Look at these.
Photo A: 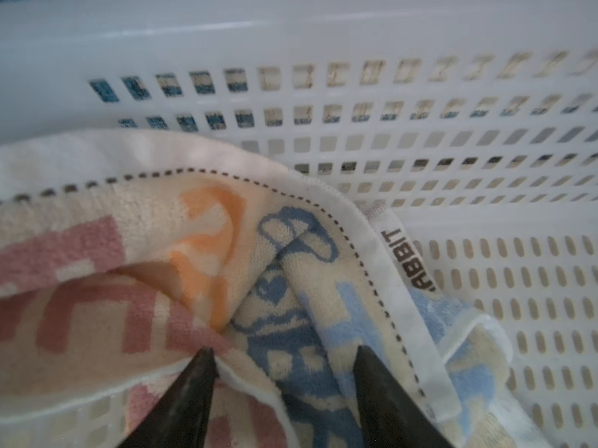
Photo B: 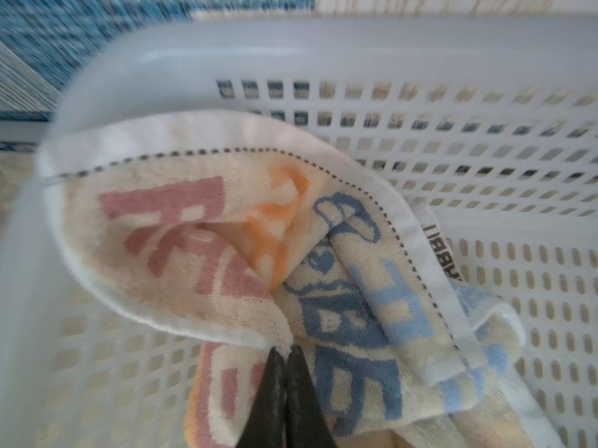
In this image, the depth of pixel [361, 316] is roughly 14.0 centimeters.
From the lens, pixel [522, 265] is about 17.0 centimeters away.
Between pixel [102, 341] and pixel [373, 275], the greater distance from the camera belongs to pixel [373, 275].
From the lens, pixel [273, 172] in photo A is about 11.1 centimeters away.
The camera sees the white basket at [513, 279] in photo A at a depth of 15.0 centimeters.
